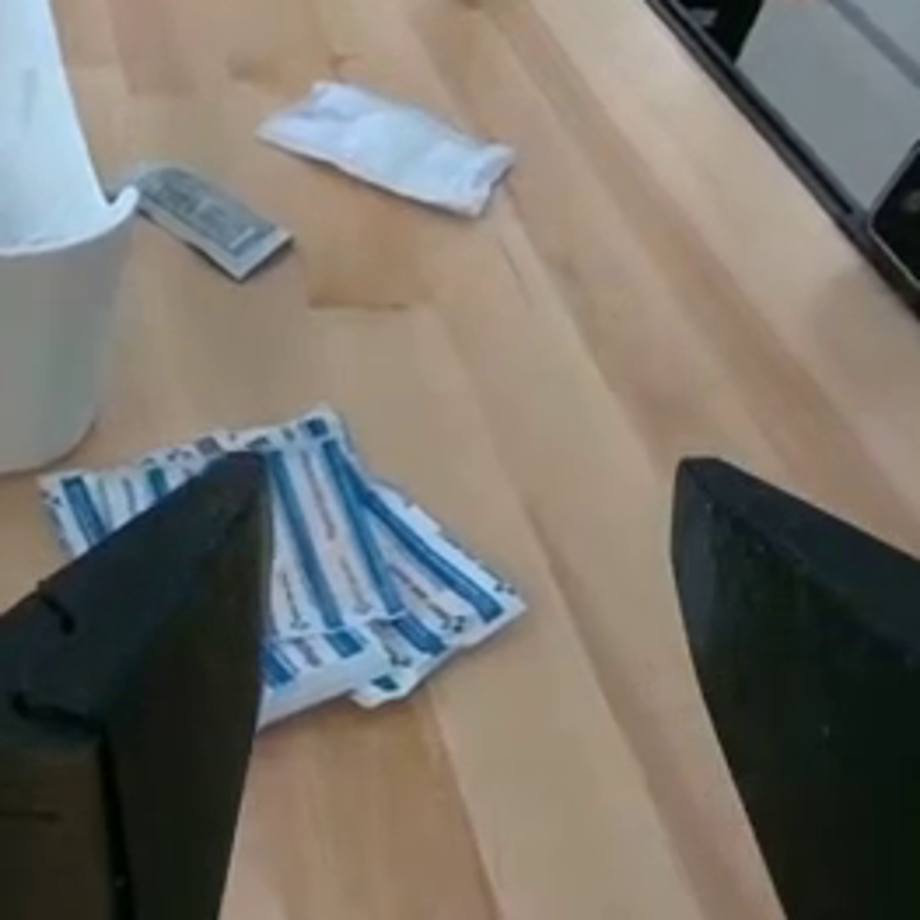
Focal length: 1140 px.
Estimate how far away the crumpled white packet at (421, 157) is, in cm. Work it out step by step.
Real span ≈ 8.6 cm
Opposite edges: (290, 105), (495, 186)
Apparent span = √((495 − 290)² + (186 − 105)²) = 220 px
Depth = focal length × real span ÷ apparent span = 1140 × 8.6 ÷ 220 = 44.6 cm
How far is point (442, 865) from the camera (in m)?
0.238
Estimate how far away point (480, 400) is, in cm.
34.5
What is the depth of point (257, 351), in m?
0.342
